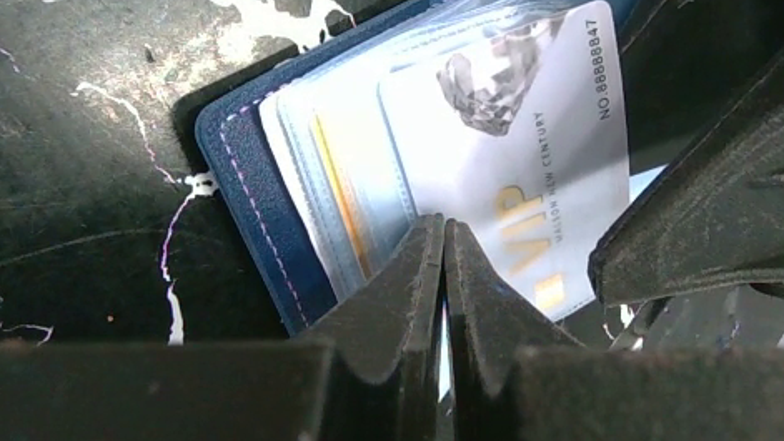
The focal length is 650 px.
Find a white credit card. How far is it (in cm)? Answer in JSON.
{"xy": [508, 123], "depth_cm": 14.6}
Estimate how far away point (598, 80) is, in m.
0.148
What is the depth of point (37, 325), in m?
0.106
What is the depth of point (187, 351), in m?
0.034
